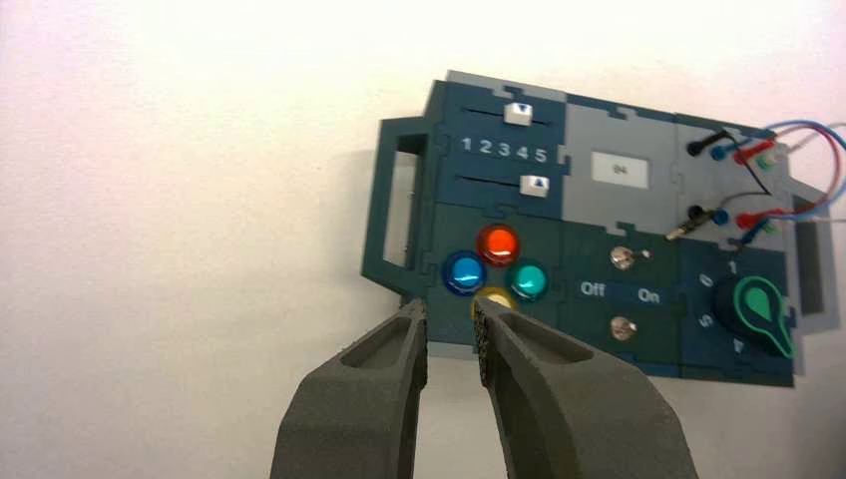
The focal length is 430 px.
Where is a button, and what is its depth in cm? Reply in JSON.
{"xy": [498, 243], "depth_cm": 31.1}
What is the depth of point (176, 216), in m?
0.370
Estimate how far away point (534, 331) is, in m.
0.105
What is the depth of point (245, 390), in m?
0.354
